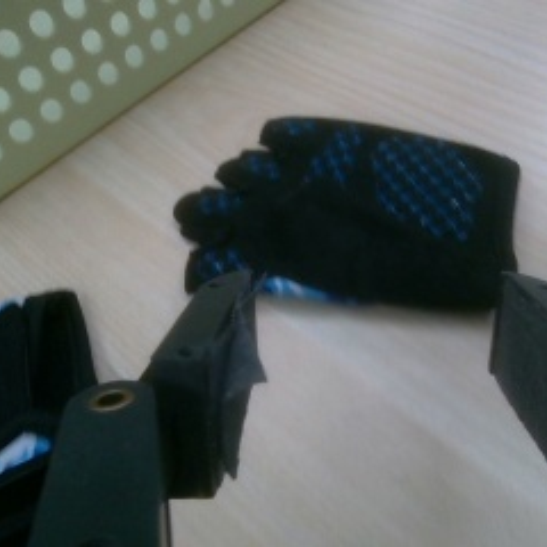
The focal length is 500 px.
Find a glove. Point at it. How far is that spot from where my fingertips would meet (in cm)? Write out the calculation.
Where the fingertips would meet: pixel (368, 302), depth ≈ 11.2 cm
Glove: pixel (361, 210), depth ≈ 17.7 cm
Forward = object depth - fingertip depth = 17.7 - 11.2 = 6.5 cm
Right of the fingertips ≈ 0.2 cm
Down from the fingertips ≈ -2.9 cm
Straight-line distance = √(forward² + right² + down²) = √(6.5² + 0.2² + (-2.9)²) = 7.1 cm
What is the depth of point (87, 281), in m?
0.188
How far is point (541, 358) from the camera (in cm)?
8.4
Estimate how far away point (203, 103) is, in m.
0.239
